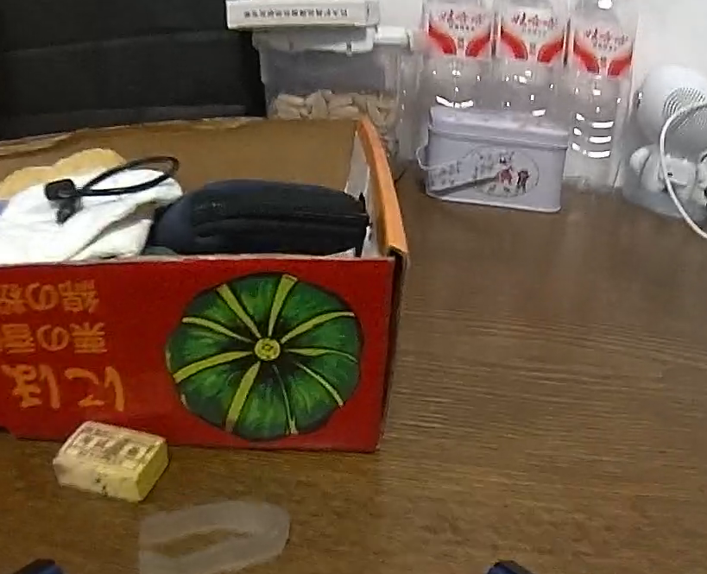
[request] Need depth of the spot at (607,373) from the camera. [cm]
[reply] About 26.4 cm
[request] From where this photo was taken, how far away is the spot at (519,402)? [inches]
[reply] About 9.4 in
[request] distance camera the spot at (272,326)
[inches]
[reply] About 7.2 in
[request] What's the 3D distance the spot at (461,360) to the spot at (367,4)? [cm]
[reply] About 26.9 cm
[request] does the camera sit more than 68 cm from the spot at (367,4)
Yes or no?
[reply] No
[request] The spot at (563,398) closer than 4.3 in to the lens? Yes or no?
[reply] No
